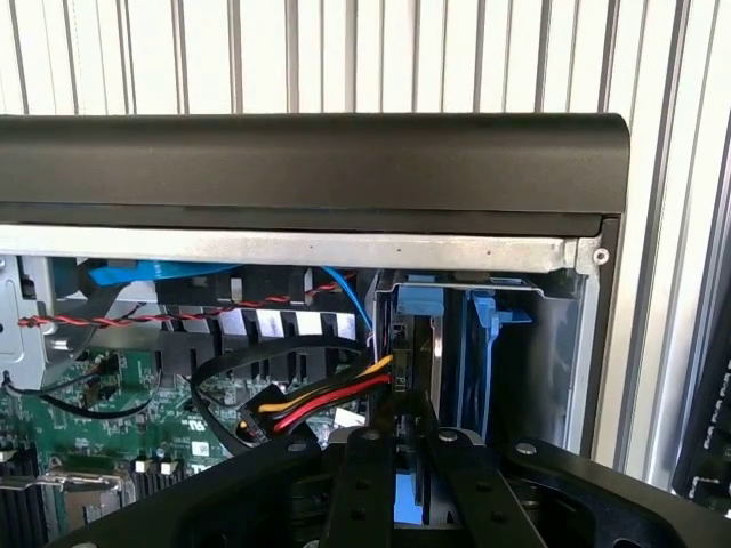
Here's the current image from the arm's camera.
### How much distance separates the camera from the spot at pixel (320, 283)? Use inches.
8.6 in

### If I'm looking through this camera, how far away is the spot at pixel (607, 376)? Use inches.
12.7 in

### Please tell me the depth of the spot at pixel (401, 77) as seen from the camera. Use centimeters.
30.0 cm

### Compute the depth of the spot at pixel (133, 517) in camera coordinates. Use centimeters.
7.4 cm

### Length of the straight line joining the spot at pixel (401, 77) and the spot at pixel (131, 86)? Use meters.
0.193 m

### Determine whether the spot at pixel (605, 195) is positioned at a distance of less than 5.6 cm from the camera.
No

